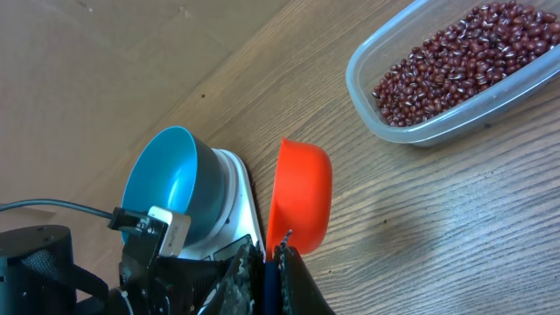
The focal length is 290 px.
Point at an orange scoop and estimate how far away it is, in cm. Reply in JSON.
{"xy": [302, 193], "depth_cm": 12.8}
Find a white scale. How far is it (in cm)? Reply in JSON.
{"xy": [216, 248], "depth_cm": 37.2}
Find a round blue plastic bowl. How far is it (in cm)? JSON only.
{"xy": [176, 183], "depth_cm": 43.5}
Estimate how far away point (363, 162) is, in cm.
30.9
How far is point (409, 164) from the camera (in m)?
0.28
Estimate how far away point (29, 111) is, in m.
0.57
